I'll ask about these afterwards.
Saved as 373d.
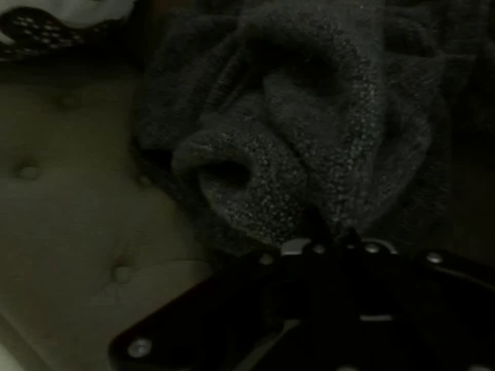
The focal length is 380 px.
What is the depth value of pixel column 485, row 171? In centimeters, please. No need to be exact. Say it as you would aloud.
Forty centimetres.
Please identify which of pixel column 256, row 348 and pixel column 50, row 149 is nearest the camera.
Pixel column 256, row 348.
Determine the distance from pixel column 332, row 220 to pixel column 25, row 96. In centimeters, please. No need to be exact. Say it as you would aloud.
Forty-eight centimetres.
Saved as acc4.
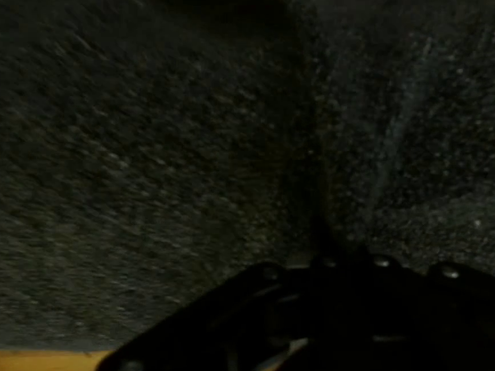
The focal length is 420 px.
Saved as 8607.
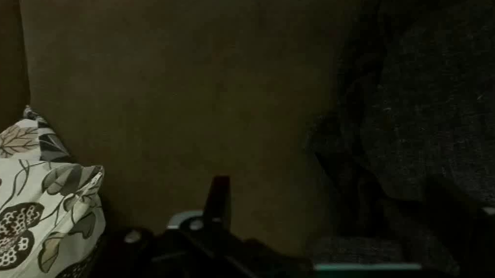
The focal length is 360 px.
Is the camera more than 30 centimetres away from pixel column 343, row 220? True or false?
True.
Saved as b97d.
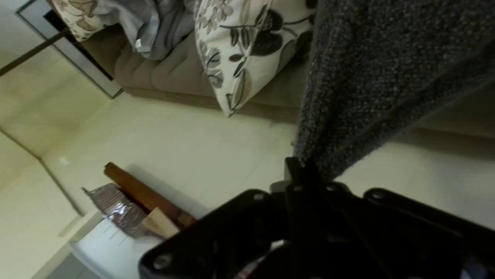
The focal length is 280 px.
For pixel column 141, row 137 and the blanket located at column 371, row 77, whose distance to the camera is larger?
Pixel column 141, row 137.
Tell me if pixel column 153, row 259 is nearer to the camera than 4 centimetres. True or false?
False.
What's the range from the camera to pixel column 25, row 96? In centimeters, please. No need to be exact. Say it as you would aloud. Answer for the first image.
Forty-eight centimetres.
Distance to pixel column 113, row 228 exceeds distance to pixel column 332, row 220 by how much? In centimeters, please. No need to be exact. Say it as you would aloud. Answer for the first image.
Twenty-nine centimetres.
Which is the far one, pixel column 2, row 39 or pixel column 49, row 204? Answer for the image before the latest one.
Pixel column 2, row 39.
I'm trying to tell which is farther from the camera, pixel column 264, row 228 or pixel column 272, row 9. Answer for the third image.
Pixel column 264, row 228.
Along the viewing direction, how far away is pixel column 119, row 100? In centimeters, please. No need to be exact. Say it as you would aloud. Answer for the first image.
Fifty-three centimetres.
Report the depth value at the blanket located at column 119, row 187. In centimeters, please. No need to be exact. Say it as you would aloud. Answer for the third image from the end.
Seventeen centimetres.
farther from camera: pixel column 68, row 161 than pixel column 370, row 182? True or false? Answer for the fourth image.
True.
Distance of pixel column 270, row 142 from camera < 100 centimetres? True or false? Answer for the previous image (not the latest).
True.
